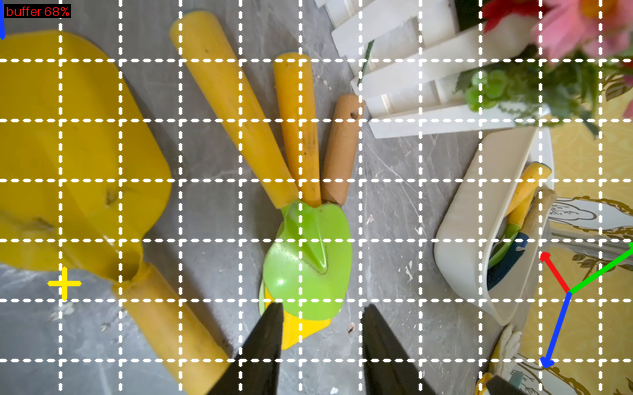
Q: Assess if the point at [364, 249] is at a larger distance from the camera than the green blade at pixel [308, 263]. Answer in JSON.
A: {"estimate": true}
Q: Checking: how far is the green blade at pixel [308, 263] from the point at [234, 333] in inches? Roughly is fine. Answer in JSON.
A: {"estimate_in": 3}
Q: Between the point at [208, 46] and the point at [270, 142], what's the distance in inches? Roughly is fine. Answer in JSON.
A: {"estimate_in": 2}
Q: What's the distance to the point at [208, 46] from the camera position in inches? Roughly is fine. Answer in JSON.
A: {"estimate_in": 4}
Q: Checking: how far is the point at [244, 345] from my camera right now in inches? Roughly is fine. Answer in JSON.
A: {"estimate_in": 3}
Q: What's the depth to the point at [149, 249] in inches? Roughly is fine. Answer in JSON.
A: {"estimate_in": 5}
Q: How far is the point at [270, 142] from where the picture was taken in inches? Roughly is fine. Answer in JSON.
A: {"estimate_in": 5}
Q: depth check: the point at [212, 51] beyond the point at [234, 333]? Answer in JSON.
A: {"estimate": false}
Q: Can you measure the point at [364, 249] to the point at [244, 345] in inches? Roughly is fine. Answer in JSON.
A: {"estimate_in": 7}
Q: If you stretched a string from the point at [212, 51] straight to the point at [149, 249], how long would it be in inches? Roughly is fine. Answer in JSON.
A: {"estimate_in": 4}
